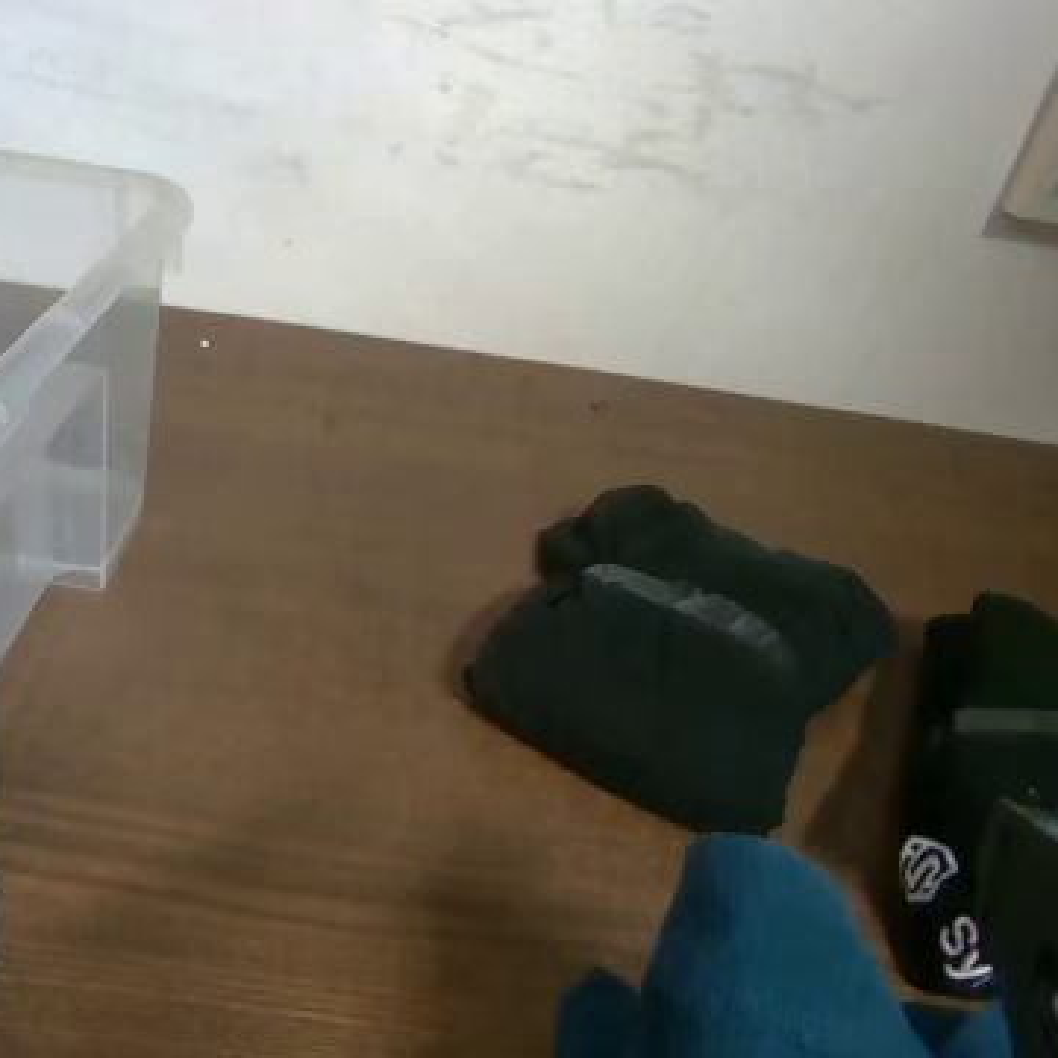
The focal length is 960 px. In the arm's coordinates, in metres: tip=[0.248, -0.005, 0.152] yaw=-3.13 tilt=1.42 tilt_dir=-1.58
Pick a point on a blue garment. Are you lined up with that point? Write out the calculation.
Blue garment: pixel (762, 983)
Spot straight below the gripper: below the image
Error right in the image ≈ 0.062 m
Error up in the image ≈ 0.029 m
Image right, in the arm's axes = (cos(yaw), sin(yaw)) = (cos(-3.13), sin(-3.13)) = (-1.000, -0.012)
Image up, in the arm's axes = (-sin(yaw), cos(yaw)) = (0.012, -1.000)
Move = error right × image right + error up × image up = 0.062 × (-1.000, -0.012) + 0.029 × (0.012, -1.000) = (-0.062, -0.030) m
New position = tip + move = (0.248, -0.005) + (-0.062, -0.030) = (0.186, -0.035) m
Distance to move = √((-0.062)² + (-0.030)²) = 0.069 m
Lined up (within 0.02 m)? 0.069 ≥ 0.02, so no
